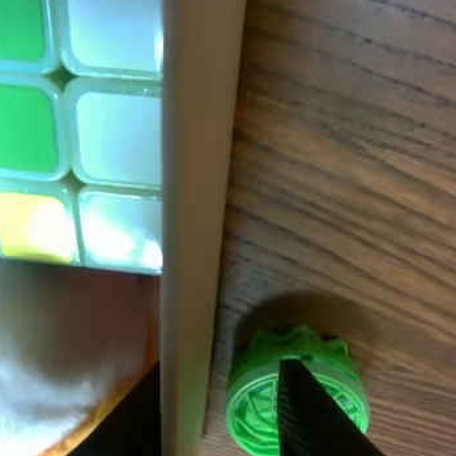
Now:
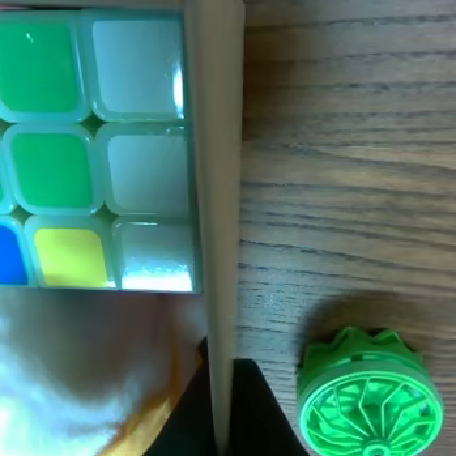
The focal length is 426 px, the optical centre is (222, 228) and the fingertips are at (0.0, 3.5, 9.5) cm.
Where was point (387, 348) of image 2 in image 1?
[337, 356]
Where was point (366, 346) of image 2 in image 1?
[318, 348]
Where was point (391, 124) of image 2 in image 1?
[433, 141]
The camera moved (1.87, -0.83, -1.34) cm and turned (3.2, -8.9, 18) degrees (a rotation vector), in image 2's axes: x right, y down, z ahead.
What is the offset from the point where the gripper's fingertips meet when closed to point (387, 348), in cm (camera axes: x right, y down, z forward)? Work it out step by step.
Match in image 1: (337, 356)
Lens distortion: small
Corrected for the turn = (337, 356) rotated by (-3.2, 8.9, -18) degrees = (455, 335)
Disparity in x = 455 - 387 = 68 px
Pixels from centre = 455 - 222 = 233 px
Depth = (focal length * move right - pixels from centre * move ahead) / disparity = (426 * 1.87 - 233 * (-1.34)) / 68 = (796.62 - (-312.22)) / 68 = 1108.84 / 68 = 16.3 cm
Right of the camera = (x - centre x) * depth / focal length = (387 - 222) * 16.3 / 426 = 6.3 cm
Down from the camera = (y - centre y) * depth / focal length = (348 - 228) * 16.3 / 426 = 4.6 cm
From the fingertips = (right, down, depth) - fingertips = (6.3, 4.6, 16.3) - (0.0, 3.5, 9.5) = (6.3, 1.1, 6.8) cm
If I closed now, would that point be between the fingertips? no
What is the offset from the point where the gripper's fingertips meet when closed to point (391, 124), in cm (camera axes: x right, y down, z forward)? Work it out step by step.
Match in image 1: (433, 141)
Lens distortion: small
Corrected for the turn = (433, 141) rotated by (-3.2, 8.9, -18) degrees = (480, 83)
Disparity in x = 480 - 391 = 89 px
Pixels from centre = 480 - 222 = 258 px
Depth = (focal length * move right - pixels from centre * move ahead) / disparity = (426 * 1.87 - 258 * (-1.34)) / 89 = (796.62 - (-345.72)) / 89 = 1142.34 / 89 = 12.8 cm
Right of the camera = (x - centre x) * depth / focal length = (391 - 222) * 12.8 / 426 = 5.1 cm
Down from the camera = (y - centre y) * depth / focal length = (124 - 228) * 12.8 / 426 = -3.1 cm
From the fingertips = (right, down, depth) - fingertips = (5.1, -3.1, 12.8) - (0.0, 3.5, 9.5) = (5.1, -6.6, 3.3) cm
If I closed now, would that point be between the fingertips? no
